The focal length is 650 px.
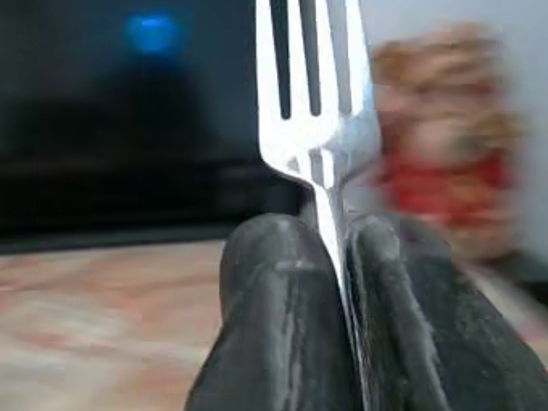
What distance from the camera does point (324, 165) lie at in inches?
4.56

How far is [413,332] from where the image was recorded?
0.066 metres

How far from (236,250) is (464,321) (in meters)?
0.034

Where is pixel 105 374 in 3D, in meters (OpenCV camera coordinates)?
(-0.138, 0.140, 0.522)

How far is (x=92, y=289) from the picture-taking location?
76.6 cm

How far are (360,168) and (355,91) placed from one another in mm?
18

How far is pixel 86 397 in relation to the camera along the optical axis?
1.596ft

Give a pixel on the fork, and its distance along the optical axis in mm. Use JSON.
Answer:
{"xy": [319, 136], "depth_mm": 119}

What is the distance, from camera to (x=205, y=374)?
0.068 m

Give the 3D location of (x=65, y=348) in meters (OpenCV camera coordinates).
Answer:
(-0.194, 0.134, 0.589)

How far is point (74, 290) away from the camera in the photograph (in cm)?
76.4

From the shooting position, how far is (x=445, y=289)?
0.233 feet

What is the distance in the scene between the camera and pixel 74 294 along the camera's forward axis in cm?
75.8
